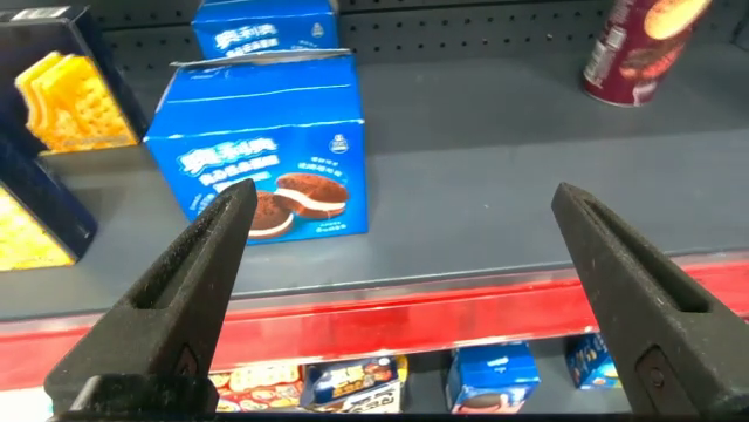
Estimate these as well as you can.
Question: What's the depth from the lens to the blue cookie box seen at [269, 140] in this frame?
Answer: ~19.0 centimeters

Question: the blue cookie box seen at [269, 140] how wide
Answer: ~10.4 centimeters

